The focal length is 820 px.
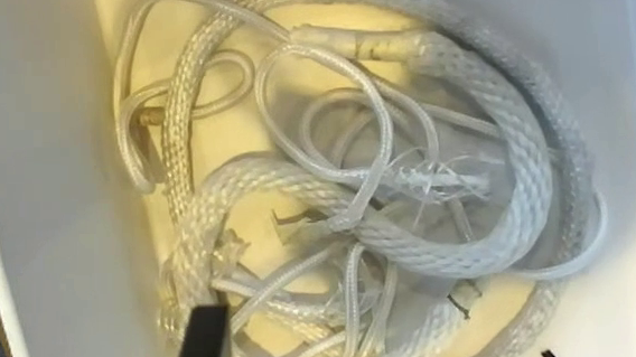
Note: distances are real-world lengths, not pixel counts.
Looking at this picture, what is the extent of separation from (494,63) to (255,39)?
123 mm

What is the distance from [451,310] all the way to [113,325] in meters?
0.17

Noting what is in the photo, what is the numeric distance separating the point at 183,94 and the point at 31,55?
3.37 inches

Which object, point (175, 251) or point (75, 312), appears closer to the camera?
point (75, 312)

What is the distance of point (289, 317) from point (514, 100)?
16.2 centimetres

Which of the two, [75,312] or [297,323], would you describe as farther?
[297,323]

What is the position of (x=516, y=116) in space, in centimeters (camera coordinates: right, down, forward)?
(9.9, -3.0, 41.5)

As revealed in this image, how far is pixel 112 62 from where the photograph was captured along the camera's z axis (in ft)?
1.46

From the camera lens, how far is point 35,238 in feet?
1.09

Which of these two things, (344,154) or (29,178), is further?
(344,154)

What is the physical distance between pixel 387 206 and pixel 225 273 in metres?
0.09

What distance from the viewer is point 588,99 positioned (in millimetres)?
426

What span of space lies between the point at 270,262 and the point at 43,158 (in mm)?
142

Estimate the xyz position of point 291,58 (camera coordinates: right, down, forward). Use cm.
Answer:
(-1.4, -6.2, 43.2)

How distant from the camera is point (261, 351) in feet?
1.47

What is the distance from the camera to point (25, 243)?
1.056 ft

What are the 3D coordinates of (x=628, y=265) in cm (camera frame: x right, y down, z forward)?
(16.5, 4.7, 43.5)

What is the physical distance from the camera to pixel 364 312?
17.25 inches

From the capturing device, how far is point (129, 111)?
433 mm

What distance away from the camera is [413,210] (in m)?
0.44

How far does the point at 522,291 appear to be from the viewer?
436 mm
